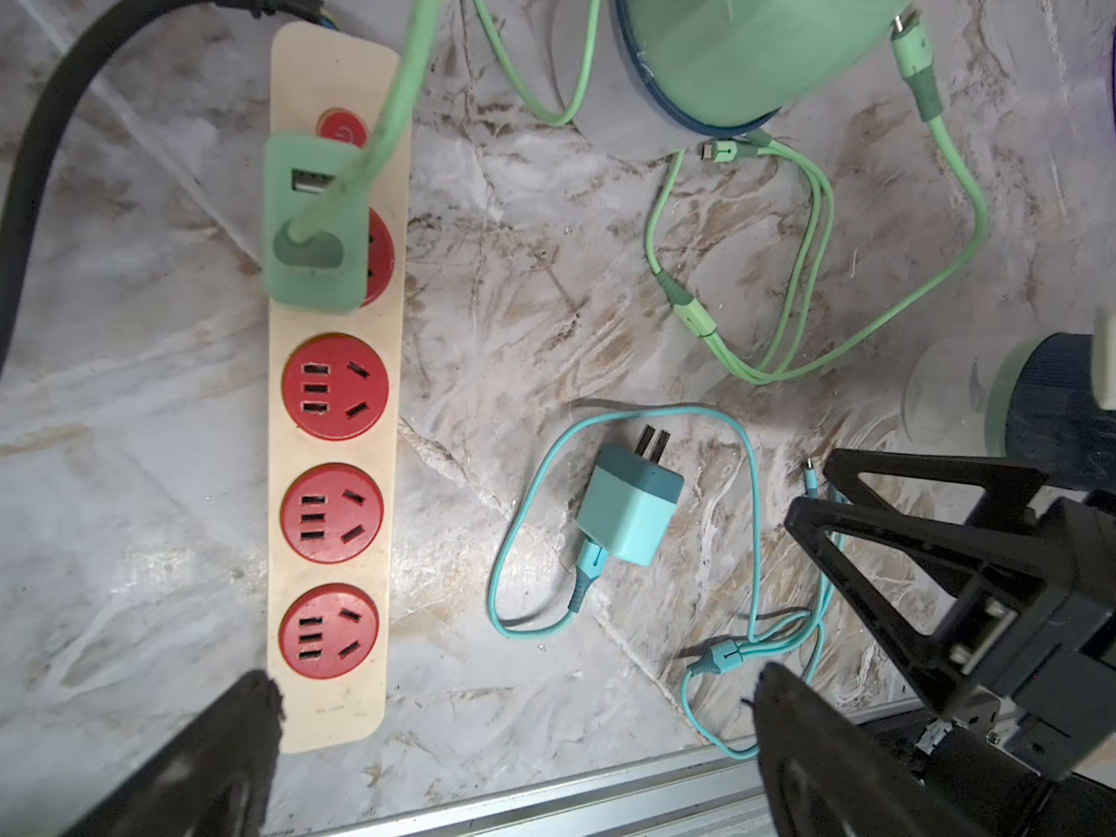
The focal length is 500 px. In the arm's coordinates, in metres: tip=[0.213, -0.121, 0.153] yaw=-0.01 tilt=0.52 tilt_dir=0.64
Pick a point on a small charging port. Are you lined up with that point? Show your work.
Small charging port: at (308, 181)
Spot straight below the gripper: (396, 499)
Error right in the image ≈ -0.028 m
Error up in the image ≈ 0.098 m
Image right, in the arm's axes = (cos(yaw), sin(yaw)) = (cos(-0.01), sin(-0.01)) = (1.000, -0.010)
Image up, in the arm's axes = (-sin(yaw), cos(yaw)) = (0.010, 1.000)
Move = error right × image right + error up × image up = -0.028 × (1.000, -0.010) + 0.098 × (0.010, 1.000) = (-0.027, 0.098) m
Target = tip + move = (0.213, -0.121) + (-0.027, 0.098) = (0.186, -0.023) m
Distance to move = √((-0.027)² + 0.098²) = 0.102 m
Lined up (within 0.02 m)? 0.102 ≥ 0.02, so no
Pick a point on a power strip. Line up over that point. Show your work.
Power strip: at (333, 377)
Spot straight below the gripper: (396, 499)
Error right in the image ≈ -0.021 m
Error up in the image ≈ 0.047 m
Image right, in the arm's axes = (cos(yaw), sin(yaw)) = (cos(-0.01), sin(-0.01)) = (1.000, -0.010)
Image up, in the arm's axes = (-sin(yaw), cos(yaw)) = (0.010, 1.000)
Move = error right × image right + error up × image up = -0.021 × (1.000, -0.010) + 0.047 × (0.010, 1.000) = (-0.021, 0.047) m
Target = tip + move = (0.213, -0.121) + (-0.021, 0.047) = (0.192, -0.074) m
Distance to move = √((-0.021)² + 0.047²) = 0.051 m
Lined up before the move (within 0.02 m)? 0.051 ≥ 0.02, so no
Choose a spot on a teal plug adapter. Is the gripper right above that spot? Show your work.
Teal plug adapter: at (630, 497)
Spot straight below the gripper: (396, 499)
Error right in the image ≈ 0.103 m
Error up in the image ≈ -0.010 m
Image right, in the arm's axes = (cos(yaw), sin(yaw)) = (cos(-0.01), sin(-0.01)) = (1.000, -0.010)
Image up, in the arm's axes = (-sin(yaw), cos(yaw)) = (0.010, 1.000)
Move = error right × image right + error up × image up = 0.103 × (1.000, -0.010) + (-0.010) × (0.010, 1.000) = (0.103, -0.011) m
Target = tip + move = (0.213, -0.121) + (0.103, -0.011) = (0.316, -0.132) m
Distance to move = √(0.103² + (-0.011)²) = 0.104 m
Lined up (within 0.02 m)? 0.104 ≥ 0.02, so no
